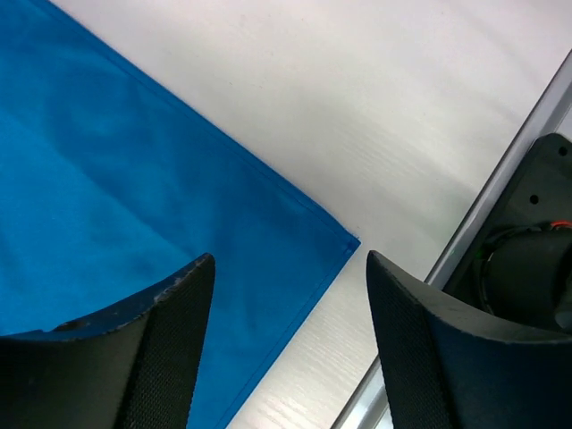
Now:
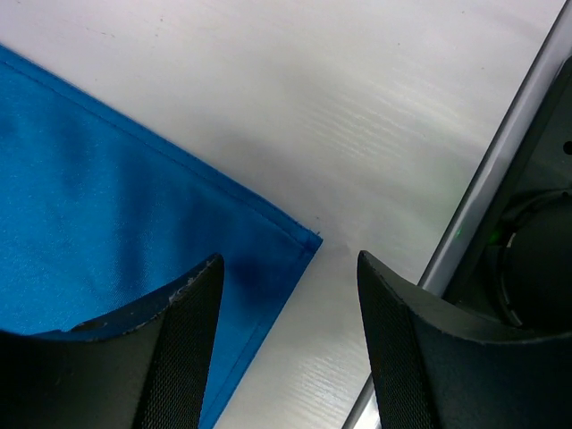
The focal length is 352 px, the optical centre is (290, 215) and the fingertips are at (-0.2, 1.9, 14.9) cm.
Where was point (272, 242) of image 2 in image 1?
[325, 240]
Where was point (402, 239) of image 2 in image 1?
[415, 248]
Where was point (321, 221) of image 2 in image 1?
[360, 229]
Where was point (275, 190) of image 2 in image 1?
[331, 204]
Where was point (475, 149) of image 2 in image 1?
[470, 192]
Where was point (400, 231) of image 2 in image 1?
[414, 243]
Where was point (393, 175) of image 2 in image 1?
[413, 203]
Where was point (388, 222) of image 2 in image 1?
[406, 235]
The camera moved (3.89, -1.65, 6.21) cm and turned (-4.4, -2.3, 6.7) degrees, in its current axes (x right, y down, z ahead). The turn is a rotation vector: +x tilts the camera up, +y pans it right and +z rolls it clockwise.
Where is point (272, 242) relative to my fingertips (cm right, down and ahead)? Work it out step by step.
Same point in image 1: (325, 240)
Lens distortion: small
Corrected for the turn = (325, 240) rotated by (4.4, 2.3, -6.7) degrees = (340, 208)
Shift in x = 340 - 272 = 68 px
Pixels from centre = 340 - 290 = 50 px
Depth = (focal length * move right - pixels from centre * move ahead) / shift = (352 * 3.89 - 50 * 6.21) / 68 = (1369.28 - 310.5) / 68 = 1058.78 / 68 = 15.6 cm
Right of the camera = (x - centre x) * depth / focal length = (272 - 290) * 15.6 / 352 = -0.8 cm
Down from the camera = (y - centre y) * depth / focal length = (242 - 215) * 15.6 / 352 = 1.2 cm
From the fingertips = (right, down, depth) - fingertips = (-0.8, 1.2, 15.6) - (-0.2, 1.9, 14.9) = (-0.6, -0.7, 0.7) cm
Between the fingers? maybe
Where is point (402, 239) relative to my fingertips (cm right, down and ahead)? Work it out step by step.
Same point in image 1: (415, 248)
Lens distortion: small
Corrected for the turn = (415, 248) rotated by (4.4, 2.3, -6.7) degrees = (432, 205)
Shift in y = 205 - 239 = -34 px
Pixels from centre = 205 - 215 = -10 px
Depth = (focal length * move down - pixels from centre * move ahead) / shift = (352 * (-1.65) - (-10) * 6.21) / (-34) = (-580.8 - (-62.1)) / (-34) = -518.7 / (-34) = 15.3 cm
Right of the camera = (x - centre x) * depth / focal length = (402 - 290) * 15.3 / 352 = 4.9 cm
Down from the camera = (y - centre y) * depth / focal length = (239 - 215) * 15.3 / 352 = 1.0 cm
From the fingertips = (right, down, depth) - fingertips = (4.9, 1.0, 15.3) - (-0.2, 1.9, 14.9) = (5.1, -0.9, 0.4) cm
Between the fingers? no
